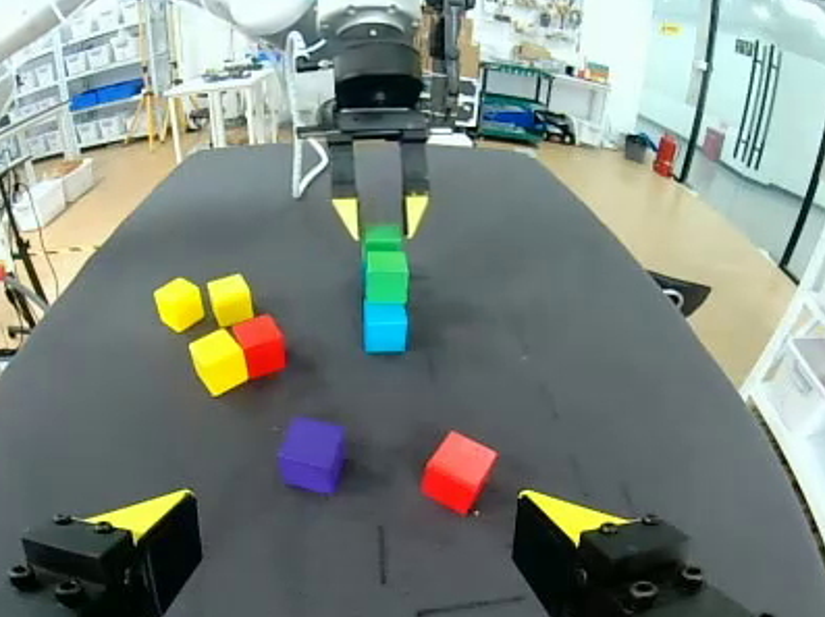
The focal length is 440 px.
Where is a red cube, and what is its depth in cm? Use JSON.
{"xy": [458, 472], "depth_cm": 22.0}
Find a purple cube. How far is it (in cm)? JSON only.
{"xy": [310, 458], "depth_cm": 22.7}
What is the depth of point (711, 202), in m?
3.07
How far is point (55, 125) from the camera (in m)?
3.43
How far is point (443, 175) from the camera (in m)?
0.65
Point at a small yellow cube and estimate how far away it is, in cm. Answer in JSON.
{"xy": [181, 312], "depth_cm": 34.2}
